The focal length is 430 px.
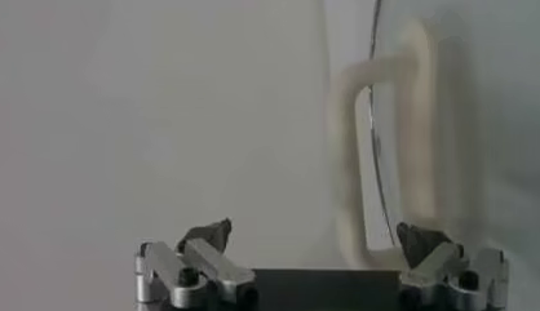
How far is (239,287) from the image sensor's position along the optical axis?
5.83 inches

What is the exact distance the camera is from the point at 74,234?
54.6 centimetres

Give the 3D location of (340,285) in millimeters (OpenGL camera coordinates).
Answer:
(26, -48, -158)

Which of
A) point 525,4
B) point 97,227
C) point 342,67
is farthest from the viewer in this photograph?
point 97,227

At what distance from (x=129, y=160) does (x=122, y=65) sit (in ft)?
0.375

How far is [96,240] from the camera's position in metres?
0.548

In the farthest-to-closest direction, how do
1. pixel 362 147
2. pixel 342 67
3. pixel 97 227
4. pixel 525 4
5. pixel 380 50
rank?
pixel 97 227 → pixel 342 67 → pixel 362 147 → pixel 380 50 → pixel 525 4

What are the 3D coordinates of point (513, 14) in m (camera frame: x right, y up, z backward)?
(0.089, 0.051, -0.146)

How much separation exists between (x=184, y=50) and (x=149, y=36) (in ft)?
0.140

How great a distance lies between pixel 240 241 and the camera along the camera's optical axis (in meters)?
0.554

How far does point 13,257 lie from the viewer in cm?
55.0

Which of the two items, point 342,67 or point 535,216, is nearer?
point 535,216

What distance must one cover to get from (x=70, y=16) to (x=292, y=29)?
0.838 feet

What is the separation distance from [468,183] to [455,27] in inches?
2.92

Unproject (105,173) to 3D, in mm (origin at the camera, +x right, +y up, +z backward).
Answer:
(-198, -21, -531)

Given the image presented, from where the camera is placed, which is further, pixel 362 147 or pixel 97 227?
pixel 97 227

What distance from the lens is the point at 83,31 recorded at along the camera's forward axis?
0.495 metres

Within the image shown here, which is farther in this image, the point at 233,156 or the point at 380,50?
the point at 233,156

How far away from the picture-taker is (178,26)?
1.627 ft

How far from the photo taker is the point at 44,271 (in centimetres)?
55.5

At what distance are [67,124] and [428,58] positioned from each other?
462 millimetres

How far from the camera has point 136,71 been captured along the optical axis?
50.6 centimetres

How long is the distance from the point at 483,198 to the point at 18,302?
57.9cm
